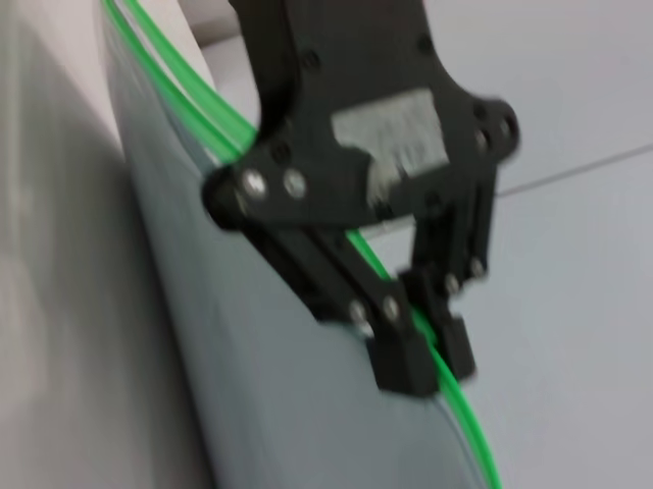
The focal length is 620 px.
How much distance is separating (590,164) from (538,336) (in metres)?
0.190

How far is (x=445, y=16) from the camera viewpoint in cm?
73.8

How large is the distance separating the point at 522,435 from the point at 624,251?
0.186 metres

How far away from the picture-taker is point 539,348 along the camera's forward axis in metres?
0.490

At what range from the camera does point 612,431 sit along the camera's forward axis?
1.462 feet

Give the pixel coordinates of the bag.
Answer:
[287, 387]

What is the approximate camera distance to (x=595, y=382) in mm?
468

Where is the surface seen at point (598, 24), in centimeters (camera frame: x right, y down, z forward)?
(29.3, -24.5, 69.0)

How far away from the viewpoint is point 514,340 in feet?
1.630

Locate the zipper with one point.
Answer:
(469,437)

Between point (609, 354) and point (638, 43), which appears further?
point (638, 43)

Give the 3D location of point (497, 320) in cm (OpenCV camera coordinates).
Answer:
(13.5, 6.1, 51.0)

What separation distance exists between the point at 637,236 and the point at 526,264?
9.5cm

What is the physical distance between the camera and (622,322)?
49.1 centimetres

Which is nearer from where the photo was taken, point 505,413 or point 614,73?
point 505,413

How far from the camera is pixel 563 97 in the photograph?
64.0 centimetres

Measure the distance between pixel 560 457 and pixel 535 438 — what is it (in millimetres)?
21

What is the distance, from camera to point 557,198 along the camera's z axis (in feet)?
1.861

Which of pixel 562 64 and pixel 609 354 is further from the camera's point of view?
pixel 562 64
